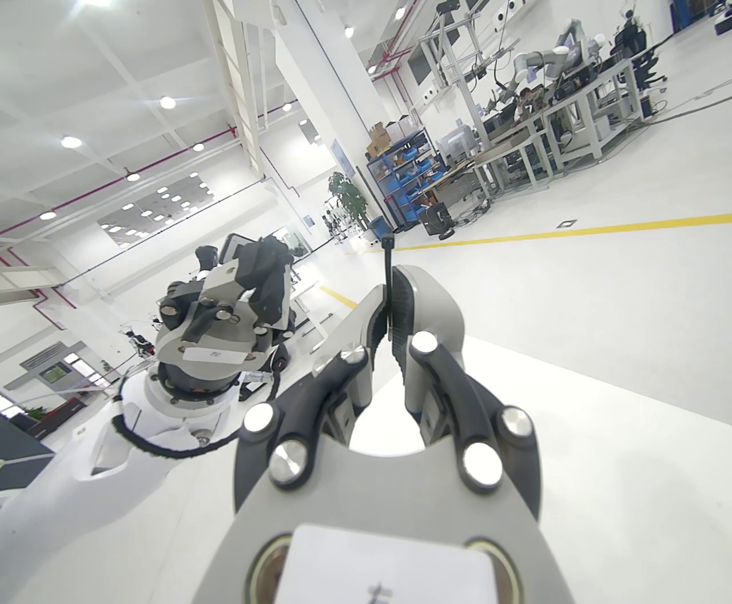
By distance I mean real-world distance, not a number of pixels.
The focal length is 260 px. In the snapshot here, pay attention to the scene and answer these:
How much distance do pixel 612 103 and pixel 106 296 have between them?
10.693m

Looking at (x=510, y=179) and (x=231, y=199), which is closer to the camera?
(x=510, y=179)

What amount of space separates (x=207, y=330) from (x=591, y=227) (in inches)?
98.74

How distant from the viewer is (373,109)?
4.853 m

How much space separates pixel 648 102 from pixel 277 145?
7852 mm

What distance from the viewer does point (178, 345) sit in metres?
0.180

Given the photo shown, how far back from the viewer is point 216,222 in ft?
22.951

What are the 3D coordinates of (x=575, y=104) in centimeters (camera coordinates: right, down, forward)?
(232.4, -219.9, 316.1)

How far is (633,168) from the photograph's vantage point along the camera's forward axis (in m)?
2.399

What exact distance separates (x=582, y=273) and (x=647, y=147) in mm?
2196

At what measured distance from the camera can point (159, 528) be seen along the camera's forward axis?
5.614ft

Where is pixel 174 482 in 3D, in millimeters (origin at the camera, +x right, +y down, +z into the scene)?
(-1744, 1631, 2080)

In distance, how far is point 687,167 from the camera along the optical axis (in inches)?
76.52

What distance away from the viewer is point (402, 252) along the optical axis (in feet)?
13.934

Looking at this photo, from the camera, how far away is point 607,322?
48.59 inches

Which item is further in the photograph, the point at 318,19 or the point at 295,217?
the point at 295,217

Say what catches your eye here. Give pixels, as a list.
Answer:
- thin black zip tie (388, 251)

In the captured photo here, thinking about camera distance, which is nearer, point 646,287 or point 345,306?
point 646,287
